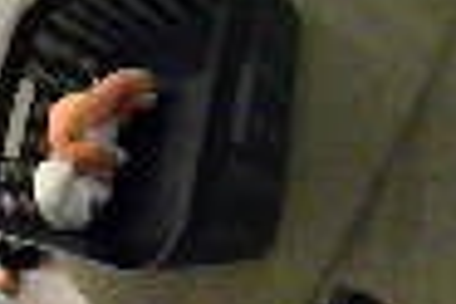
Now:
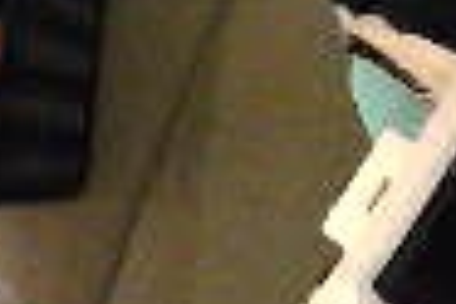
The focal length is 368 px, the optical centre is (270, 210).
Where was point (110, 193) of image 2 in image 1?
[296, 268]
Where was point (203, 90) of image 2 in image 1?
[407, 188]
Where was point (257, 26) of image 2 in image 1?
out of view
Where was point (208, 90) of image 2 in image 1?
[412, 189]
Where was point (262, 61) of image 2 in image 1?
out of view
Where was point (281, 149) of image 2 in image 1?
out of view
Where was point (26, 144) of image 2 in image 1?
[245, 216]
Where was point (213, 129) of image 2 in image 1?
[418, 222]
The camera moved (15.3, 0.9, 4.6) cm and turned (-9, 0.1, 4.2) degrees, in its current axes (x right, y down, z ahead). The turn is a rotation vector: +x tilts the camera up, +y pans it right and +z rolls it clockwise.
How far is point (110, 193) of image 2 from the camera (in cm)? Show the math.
In image 1: (296, 268)
Lens distortion: too large to triangulate
Depth by eye ~ 28.3 cm
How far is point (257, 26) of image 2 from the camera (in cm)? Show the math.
In image 1: out of view, so can't triangulate
Depth by eye ~ 21.8 cm
